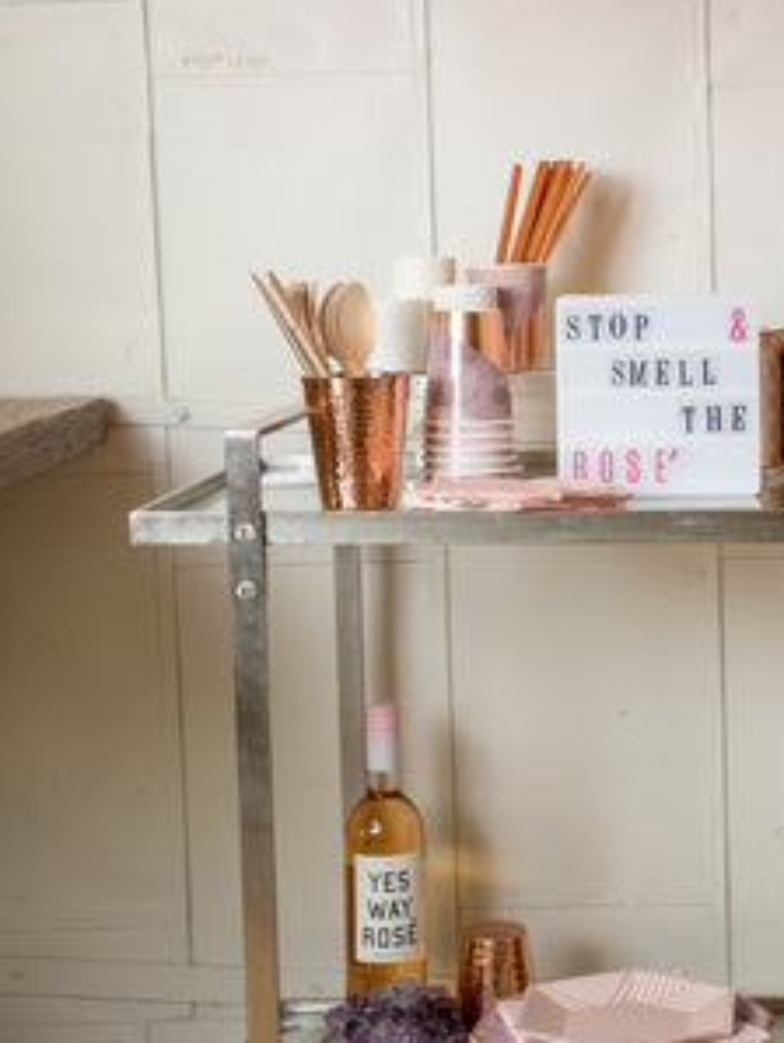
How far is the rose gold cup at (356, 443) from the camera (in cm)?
145.1
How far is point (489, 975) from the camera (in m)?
1.788
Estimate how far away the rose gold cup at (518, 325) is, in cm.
173.9
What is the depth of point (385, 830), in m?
1.771
